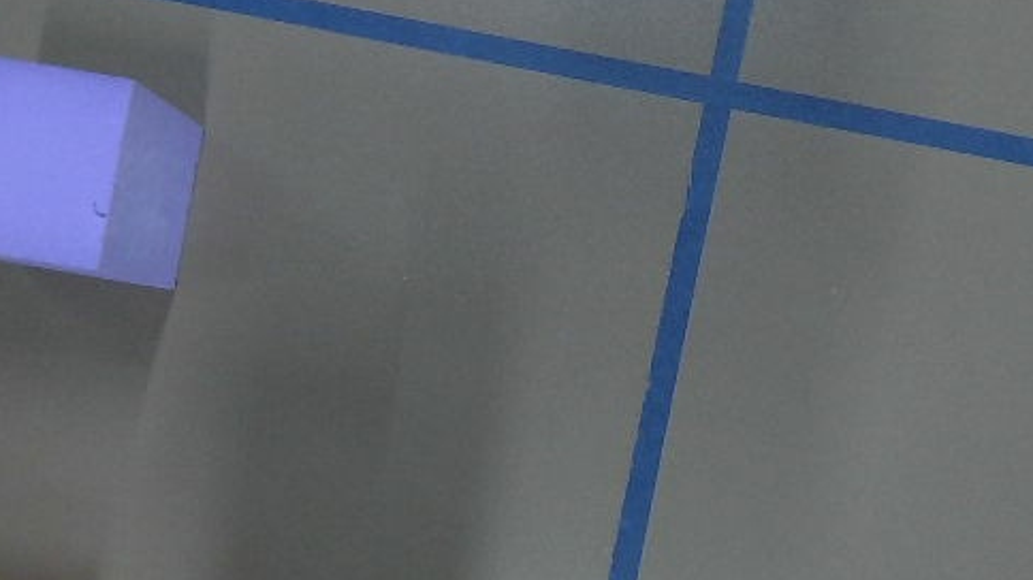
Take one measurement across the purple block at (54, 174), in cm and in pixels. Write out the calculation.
Real span: about 6.1 cm
Endpoints: (38, 265), (74, 68)
Apparent span = sqrt((74 - 38)^2 + (265 - 68)^2) = 200 px
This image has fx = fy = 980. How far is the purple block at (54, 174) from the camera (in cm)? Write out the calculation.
Depth = focal length * real span / apparent span = 980 * 6.1 / 200 = 29.9 cm
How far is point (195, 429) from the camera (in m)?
0.35
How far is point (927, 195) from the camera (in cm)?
35.4
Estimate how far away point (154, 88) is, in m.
0.36
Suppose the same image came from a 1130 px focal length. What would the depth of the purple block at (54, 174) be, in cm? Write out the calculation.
Depth = focal length * real span / apparent span = 1130 * 6.1 / 200 = 34.5 cm
